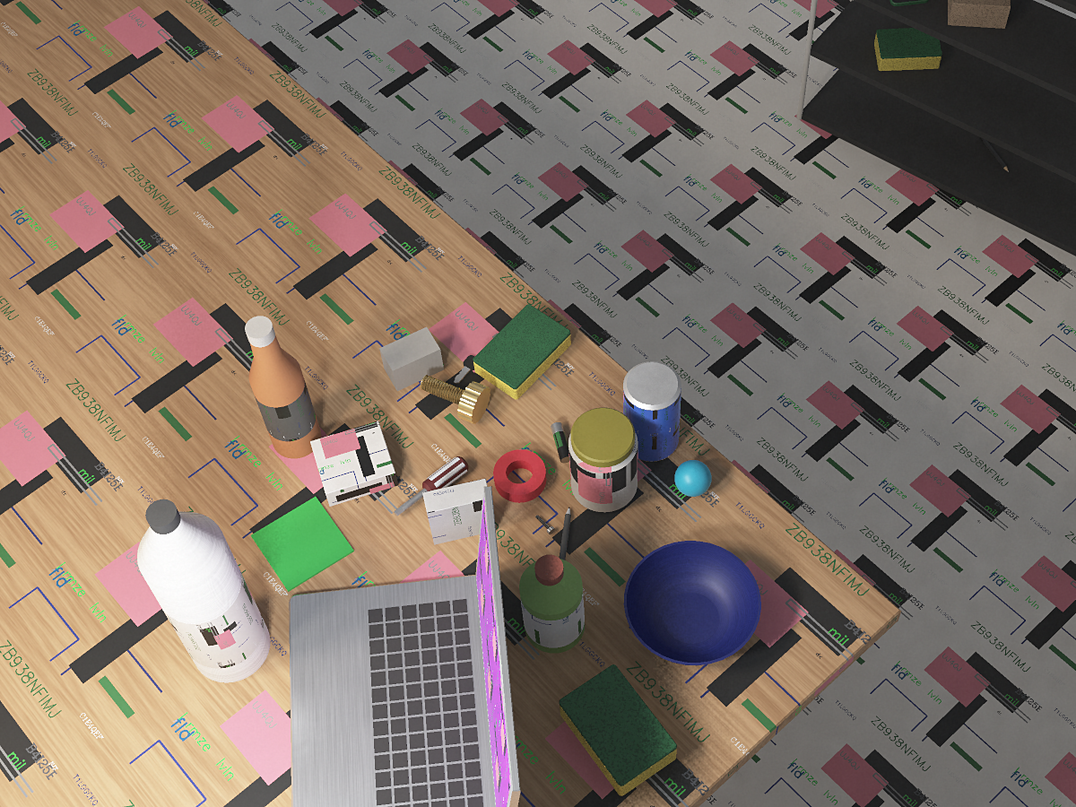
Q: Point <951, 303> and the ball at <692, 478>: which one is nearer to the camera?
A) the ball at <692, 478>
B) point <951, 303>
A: A
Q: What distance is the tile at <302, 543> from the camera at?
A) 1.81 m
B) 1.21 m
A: A
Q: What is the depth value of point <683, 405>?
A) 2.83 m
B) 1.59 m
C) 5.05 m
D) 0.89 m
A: A
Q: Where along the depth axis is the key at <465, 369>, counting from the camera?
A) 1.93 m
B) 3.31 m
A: A
